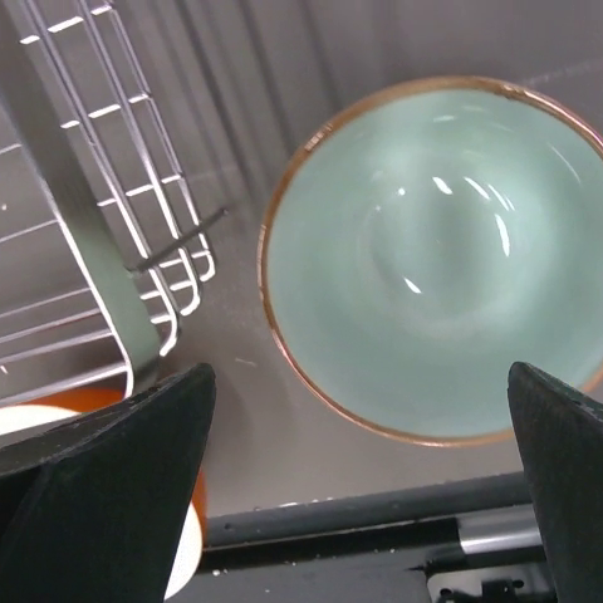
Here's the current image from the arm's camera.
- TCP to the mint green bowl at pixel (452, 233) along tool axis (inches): 2.9
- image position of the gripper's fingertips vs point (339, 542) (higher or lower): higher
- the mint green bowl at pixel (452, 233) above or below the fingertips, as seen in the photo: above
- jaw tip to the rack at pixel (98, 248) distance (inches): 3.0
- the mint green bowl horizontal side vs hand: right
